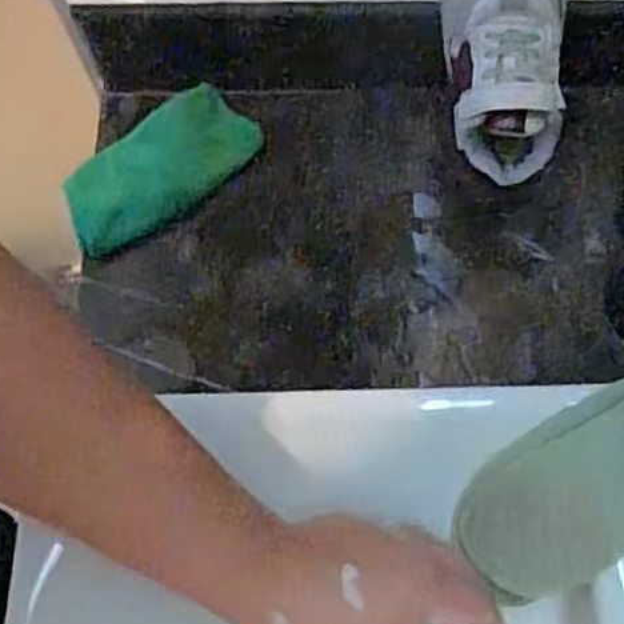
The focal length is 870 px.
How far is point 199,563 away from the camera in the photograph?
0.42 metres

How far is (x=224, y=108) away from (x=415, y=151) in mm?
161

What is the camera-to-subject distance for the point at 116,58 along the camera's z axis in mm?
723

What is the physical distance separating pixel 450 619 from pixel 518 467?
10.8 cm

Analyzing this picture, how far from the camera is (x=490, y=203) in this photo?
0.66 metres

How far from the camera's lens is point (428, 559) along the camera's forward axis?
447mm

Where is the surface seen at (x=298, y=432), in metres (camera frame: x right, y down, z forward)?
(-0.007, 0.072, 0.529)

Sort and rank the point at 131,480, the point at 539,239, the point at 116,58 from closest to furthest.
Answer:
the point at 131,480 → the point at 539,239 → the point at 116,58

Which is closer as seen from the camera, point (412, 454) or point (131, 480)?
point (131, 480)

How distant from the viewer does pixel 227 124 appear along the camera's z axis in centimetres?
70.9

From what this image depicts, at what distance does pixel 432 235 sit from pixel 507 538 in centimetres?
25.8

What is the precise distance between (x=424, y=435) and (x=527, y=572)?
0.10 m

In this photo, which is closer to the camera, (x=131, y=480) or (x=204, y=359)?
(x=131, y=480)

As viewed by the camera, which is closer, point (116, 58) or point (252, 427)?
point (252, 427)

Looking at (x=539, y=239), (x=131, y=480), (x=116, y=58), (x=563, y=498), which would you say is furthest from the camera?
(x=116, y=58)

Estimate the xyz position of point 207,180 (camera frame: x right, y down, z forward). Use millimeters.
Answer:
(-84, -107, 712)

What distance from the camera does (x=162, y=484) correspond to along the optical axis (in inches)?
16.36

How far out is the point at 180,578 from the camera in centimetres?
41.7

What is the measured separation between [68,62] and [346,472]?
0.42 metres

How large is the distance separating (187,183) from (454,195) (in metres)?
0.22

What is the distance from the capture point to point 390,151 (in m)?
0.68

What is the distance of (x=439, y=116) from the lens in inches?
26.08

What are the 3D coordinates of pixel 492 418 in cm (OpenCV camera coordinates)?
(10.8, 6.3, 51.3)
